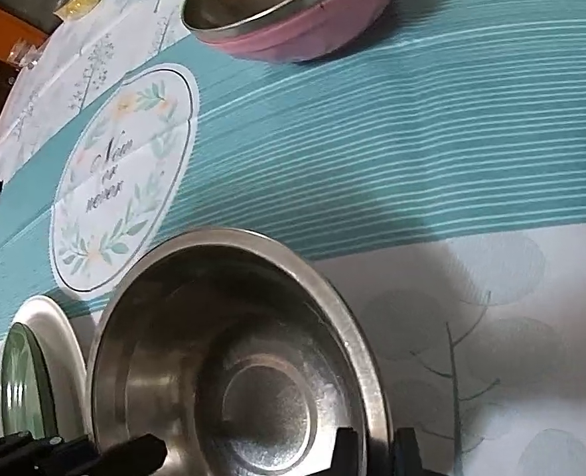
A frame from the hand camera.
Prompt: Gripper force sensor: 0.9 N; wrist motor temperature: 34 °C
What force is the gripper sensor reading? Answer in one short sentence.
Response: The gripper force sensor reads 0.9 N.

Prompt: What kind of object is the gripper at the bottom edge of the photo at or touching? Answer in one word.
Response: Bowl

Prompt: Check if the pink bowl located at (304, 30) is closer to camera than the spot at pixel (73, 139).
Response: yes

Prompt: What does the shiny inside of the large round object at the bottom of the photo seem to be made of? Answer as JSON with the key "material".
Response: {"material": "metal"}

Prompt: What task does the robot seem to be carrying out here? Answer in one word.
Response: Grasping

